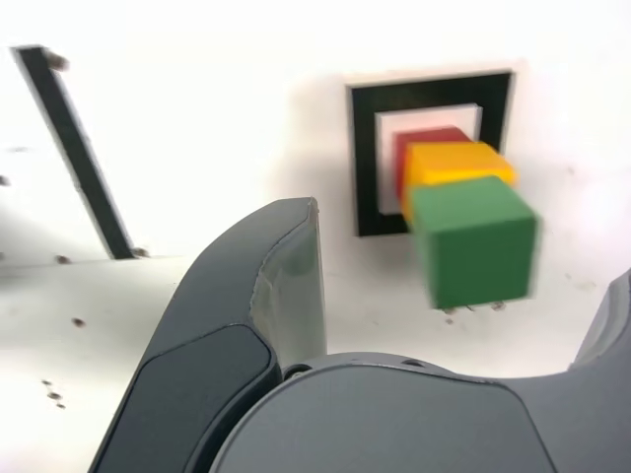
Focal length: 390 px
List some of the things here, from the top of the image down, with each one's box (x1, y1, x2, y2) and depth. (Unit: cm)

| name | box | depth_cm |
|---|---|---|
| red cube | [392, 126, 471, 202] | 24.5 |
| yellow cube | [402, 142, 517, 224] | 18.7 |
| green cube | [411, 176, 537, 308] | 15.1 |

